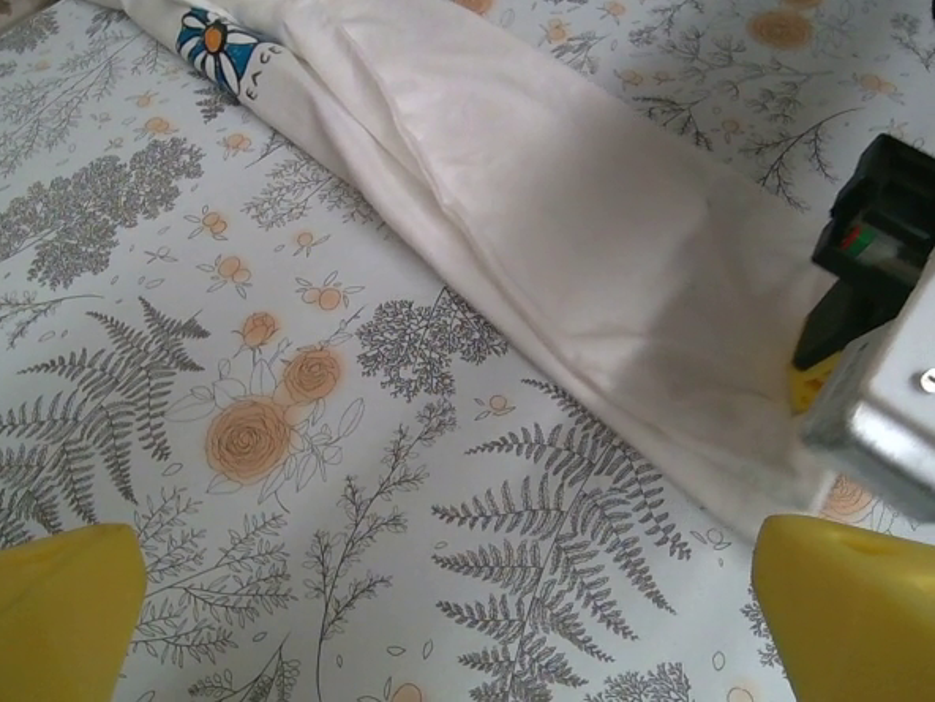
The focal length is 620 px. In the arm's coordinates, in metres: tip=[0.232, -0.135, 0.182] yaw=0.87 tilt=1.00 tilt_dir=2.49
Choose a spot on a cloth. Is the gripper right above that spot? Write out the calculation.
Cloth: at (659, 290)
Going straight down, the gripper lands at: (481, 638)
Offset right in the image ~ 0.097 m
Offset up in the image ~ 0.154 m
Image right, in the arm's axes = (cos(yaw), sin(yaw)) = (cos(0.87), sin(0.87)) = (0.645, 0.764)
Image up, in the arm's axes = (-sin(yaw), cos(yaw)) = (-0.764, 0.645)
Move = offset right * image right + offset up * image up = 0.097 * (0.645, 0.764) + 0.154 * (-0.764, 0.645) = (-0.055, 0.173) m
New position = tip + move = (0.232, -0.135) + (-0.055, 0.173) = (0.177, 0.038) m
Length of the move = sqrt((-0.055)**2 + 0.173**2) = 0.182 m
Lined up (within 0.02 m)? 0.182 >= 0.02, so no
